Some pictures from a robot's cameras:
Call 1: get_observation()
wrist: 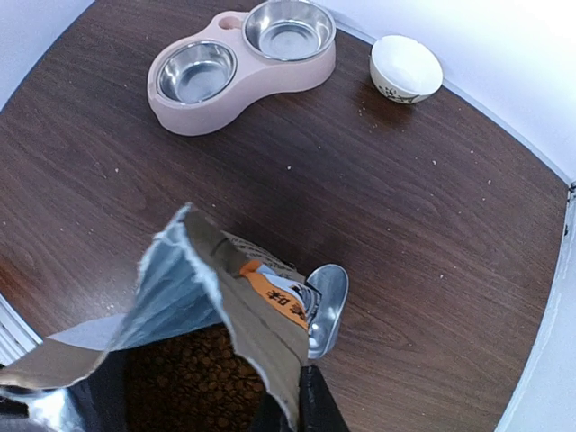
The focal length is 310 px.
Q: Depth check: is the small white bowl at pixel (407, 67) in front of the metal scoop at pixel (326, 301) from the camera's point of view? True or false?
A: False
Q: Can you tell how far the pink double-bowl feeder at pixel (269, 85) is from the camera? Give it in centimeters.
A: About 41.7 cm
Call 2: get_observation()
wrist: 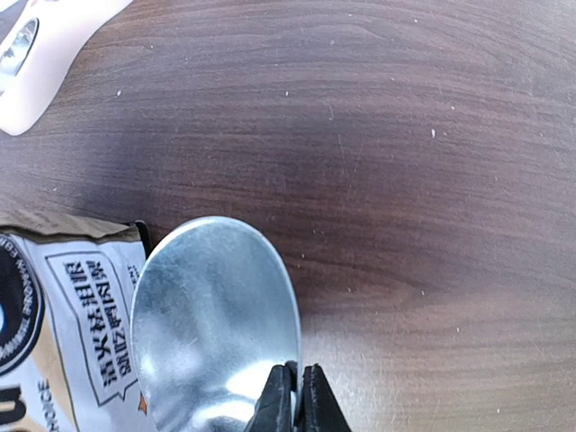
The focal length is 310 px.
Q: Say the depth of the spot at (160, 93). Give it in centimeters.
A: About 22.7 cm
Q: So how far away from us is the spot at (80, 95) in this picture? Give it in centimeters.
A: About 24.6 cm
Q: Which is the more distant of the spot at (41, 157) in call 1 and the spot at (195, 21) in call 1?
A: The spot at (195, 21) in call 1
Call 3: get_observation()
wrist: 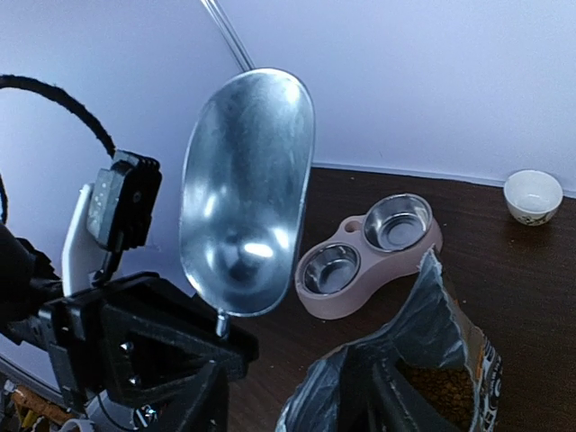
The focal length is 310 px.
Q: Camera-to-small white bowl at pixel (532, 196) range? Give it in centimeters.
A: About 46.5 cm
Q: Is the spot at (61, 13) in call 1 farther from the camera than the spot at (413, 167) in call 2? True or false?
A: True
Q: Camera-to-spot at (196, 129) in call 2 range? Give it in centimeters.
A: About 21.6 cm
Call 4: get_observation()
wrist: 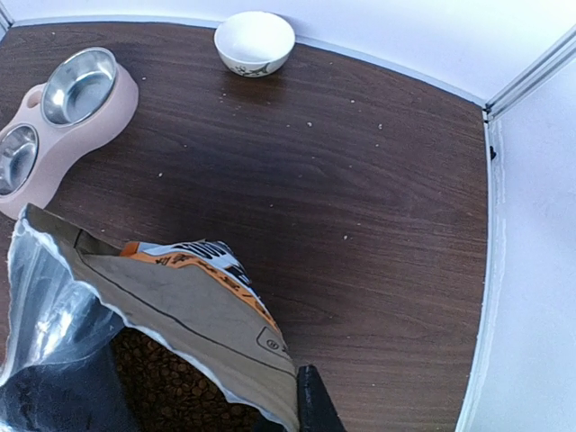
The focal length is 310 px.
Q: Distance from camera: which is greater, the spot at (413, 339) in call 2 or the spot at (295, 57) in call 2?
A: The spot at (295, 57) in call 2
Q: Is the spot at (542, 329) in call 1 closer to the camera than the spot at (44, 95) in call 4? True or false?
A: False
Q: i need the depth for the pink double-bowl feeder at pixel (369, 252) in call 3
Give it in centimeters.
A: About 54.0 cm
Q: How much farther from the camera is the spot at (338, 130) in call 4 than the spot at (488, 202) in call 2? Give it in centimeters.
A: 26.6 cm
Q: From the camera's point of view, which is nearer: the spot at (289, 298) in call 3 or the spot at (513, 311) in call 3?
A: The spot at (513, 311) in call 3
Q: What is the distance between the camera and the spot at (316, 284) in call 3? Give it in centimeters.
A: About 58.0 cm
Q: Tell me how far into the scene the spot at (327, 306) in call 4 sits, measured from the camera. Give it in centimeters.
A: About 38.0 cm
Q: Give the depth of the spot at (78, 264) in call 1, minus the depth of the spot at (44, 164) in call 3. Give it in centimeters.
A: -13.8 cm
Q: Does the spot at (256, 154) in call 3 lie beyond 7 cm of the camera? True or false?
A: True
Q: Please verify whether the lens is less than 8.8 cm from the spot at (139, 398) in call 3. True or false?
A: False
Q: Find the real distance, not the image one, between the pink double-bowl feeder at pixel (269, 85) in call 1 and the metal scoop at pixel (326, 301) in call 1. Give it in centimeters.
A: About 30.5 cm
